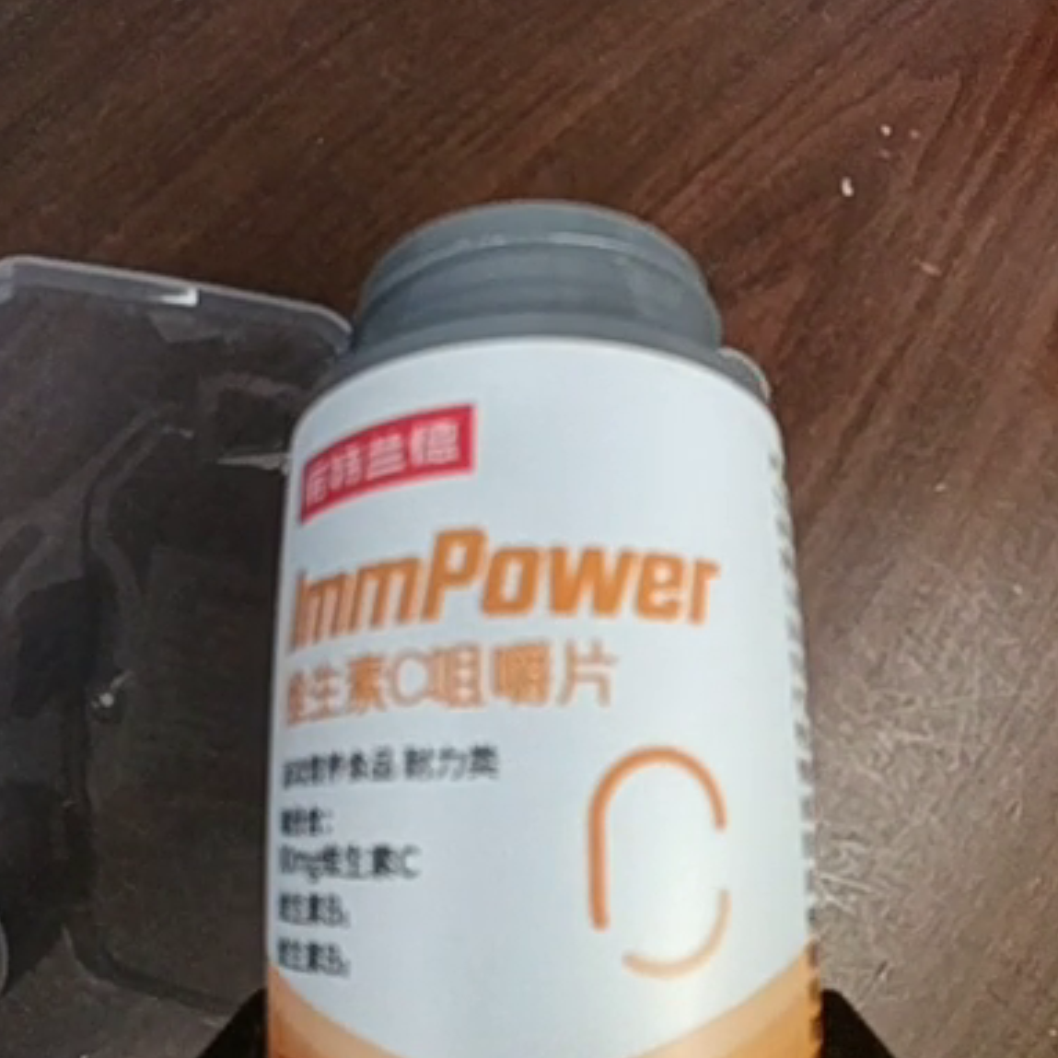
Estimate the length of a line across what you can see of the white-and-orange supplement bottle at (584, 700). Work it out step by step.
True size ≈ 4.6 cm
Edge pixels: (274, 700), (805, 700)
Size in pixels = 805 - 274 = 531 px
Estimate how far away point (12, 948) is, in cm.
13.8
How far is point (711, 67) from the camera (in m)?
0.18
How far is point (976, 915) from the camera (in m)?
0.17
